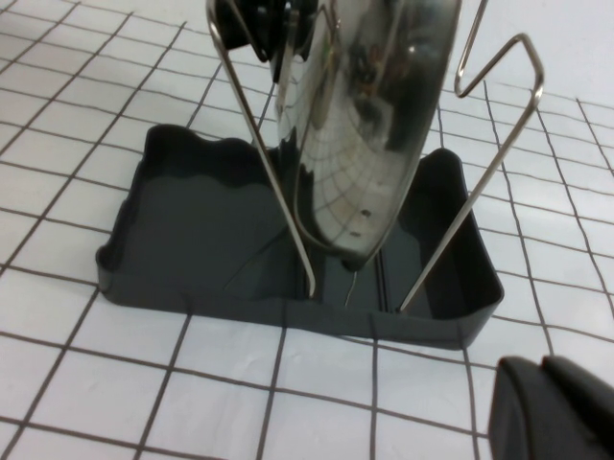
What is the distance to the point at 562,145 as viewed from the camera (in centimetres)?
51.4

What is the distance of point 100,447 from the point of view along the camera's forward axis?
0.240 meters

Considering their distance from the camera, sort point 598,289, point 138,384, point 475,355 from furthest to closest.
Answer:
1. point 598,289
2. point 475,355
3. point 138,384

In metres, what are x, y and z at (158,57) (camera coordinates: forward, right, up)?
(0.492, -0.123, 0.156)

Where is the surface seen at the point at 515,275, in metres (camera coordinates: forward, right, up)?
(0.372, 0.134, -0.021)

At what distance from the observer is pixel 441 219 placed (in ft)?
1.285

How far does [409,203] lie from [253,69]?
199 mm

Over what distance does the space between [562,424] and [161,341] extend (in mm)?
222

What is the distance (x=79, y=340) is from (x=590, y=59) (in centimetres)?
52.6

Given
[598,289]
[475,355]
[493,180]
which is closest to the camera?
[475,355]

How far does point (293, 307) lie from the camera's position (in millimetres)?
291

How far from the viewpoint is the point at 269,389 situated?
10.79 inches

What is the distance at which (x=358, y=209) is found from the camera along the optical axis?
21.2cm

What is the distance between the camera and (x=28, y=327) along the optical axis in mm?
276

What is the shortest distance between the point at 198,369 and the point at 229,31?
0.508 feet

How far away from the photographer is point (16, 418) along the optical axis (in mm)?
242

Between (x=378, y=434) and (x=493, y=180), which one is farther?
(x=493, y=180)

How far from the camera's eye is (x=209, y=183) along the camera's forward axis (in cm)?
38.1

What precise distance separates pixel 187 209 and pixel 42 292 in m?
0.100

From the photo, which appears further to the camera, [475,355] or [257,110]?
[257,110]

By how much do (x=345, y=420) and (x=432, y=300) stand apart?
102 millimetres

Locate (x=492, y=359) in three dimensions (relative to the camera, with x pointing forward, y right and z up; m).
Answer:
(0.315, 0.101, -0.063)

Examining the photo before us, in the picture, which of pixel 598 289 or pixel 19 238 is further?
pixel 598 289
